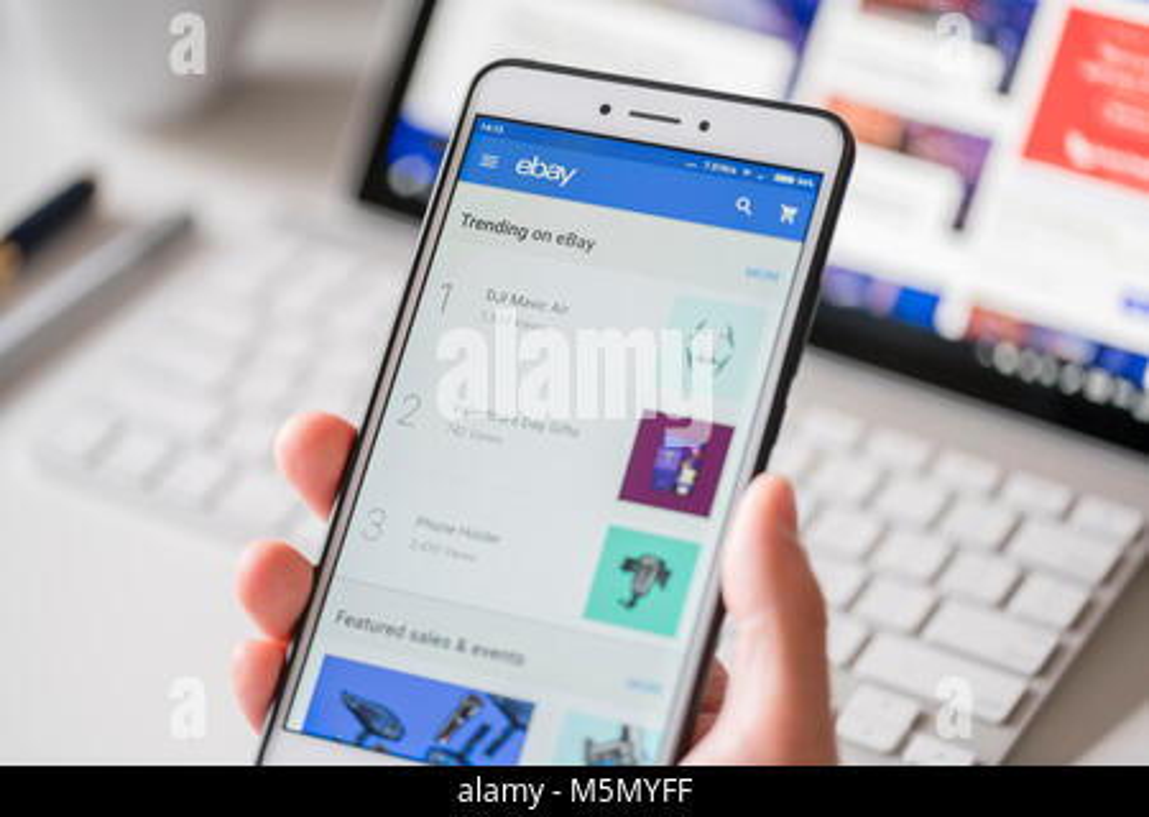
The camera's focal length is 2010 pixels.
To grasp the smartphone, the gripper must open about 0.068 m.
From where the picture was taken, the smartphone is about 0.367 m away.
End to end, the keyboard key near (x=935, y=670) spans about 0.033 m.
